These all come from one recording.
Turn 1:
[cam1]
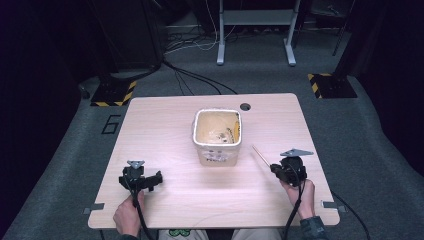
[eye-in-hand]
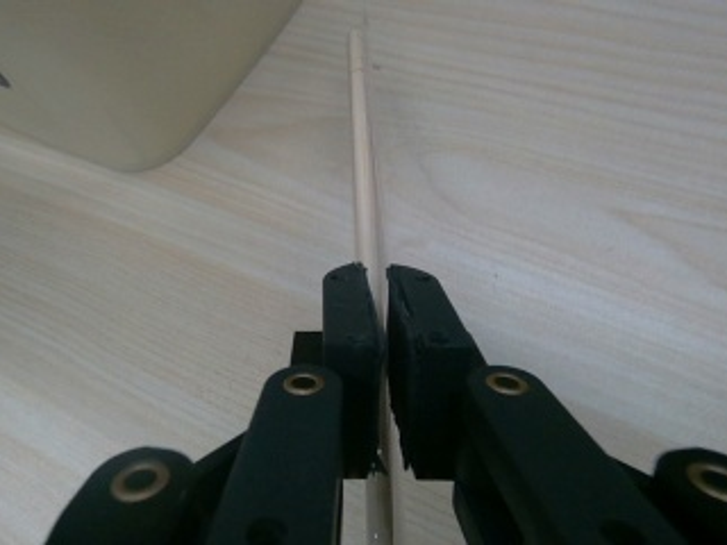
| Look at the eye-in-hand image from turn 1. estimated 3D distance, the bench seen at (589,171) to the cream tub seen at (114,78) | 6.7 in. |
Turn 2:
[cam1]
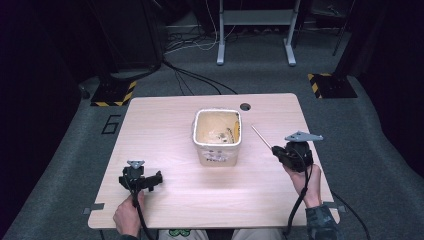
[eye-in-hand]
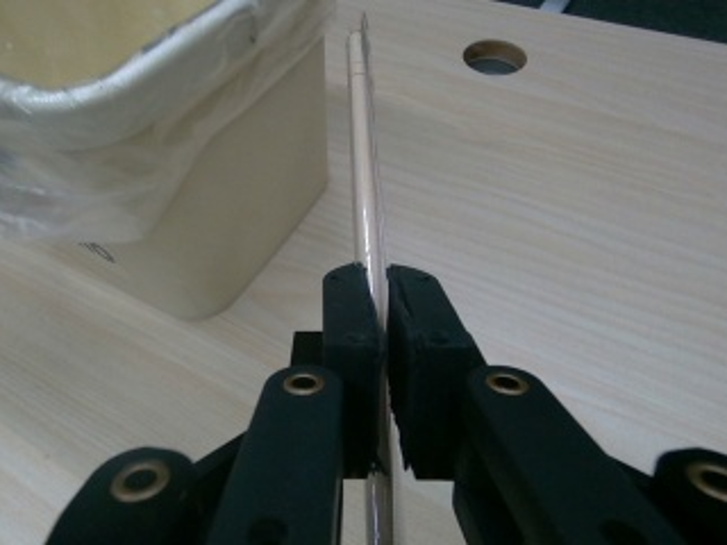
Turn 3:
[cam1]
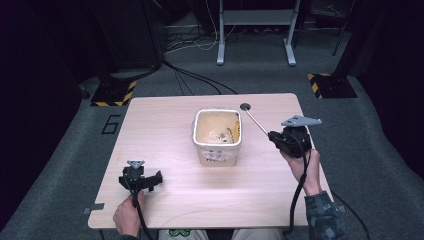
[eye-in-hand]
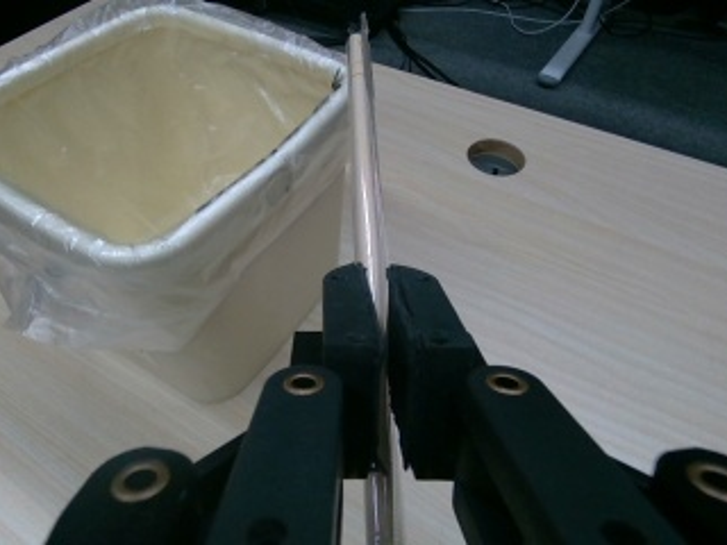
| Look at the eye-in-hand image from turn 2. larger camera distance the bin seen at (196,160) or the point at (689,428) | The point at (689,428). |
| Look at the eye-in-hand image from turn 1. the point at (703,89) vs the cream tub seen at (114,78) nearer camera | The cream tub seen at (114,78). |
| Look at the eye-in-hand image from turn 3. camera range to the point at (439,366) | 3.0 in. |
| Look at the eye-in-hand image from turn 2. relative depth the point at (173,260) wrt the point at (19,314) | -2.1 in. |
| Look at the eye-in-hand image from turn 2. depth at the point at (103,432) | 9.1 in. |
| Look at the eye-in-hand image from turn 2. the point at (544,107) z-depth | 14.4 in. |
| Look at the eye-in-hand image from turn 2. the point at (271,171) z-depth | 9.7 in. |
